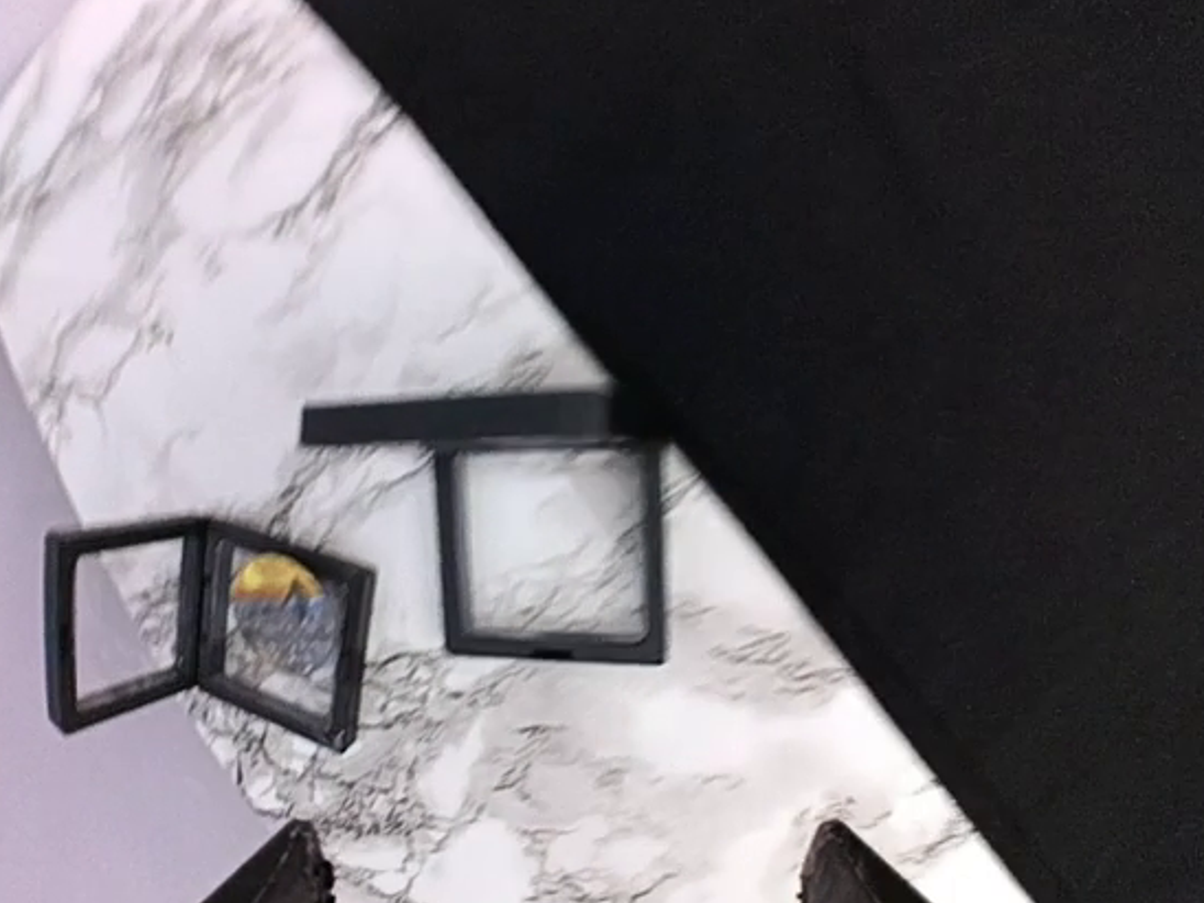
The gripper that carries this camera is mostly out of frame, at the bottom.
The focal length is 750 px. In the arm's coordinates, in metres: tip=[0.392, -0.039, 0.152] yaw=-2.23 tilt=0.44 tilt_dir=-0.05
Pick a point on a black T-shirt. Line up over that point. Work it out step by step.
Black T-shirt: pixel (917, 229)
Going straight down, the gripper lands at: (678, 624)
Error right in the picture ≈ 0.069 m
Error up in the picture ≈ 0.115 m
Picture right, in the arm's axes = (cos(yaw), sin(yaw)) = (cos(-2.23), sin(-2.23)) = (-0.612, -0.790)
Picture up, in the arm's axes = (-sin(yaw), cos(yaw)) = (0.790, -0.612)
Move = error right × picture right + error up × picture up = 0.069 × (-0.612, -0.790) + 0.115 × (0.790, -0.612) = (0.049, -0.125) m
New position = tip + move = (0.392, -0.039) + (0.049, -0.125) = (0.441, -0.164) m
Distance to move = √(0.049² + (-0.125)²) = 0.134 m
Lined up to begin with (within 0.02 m)? 0.134 ≥ 0.02, so no
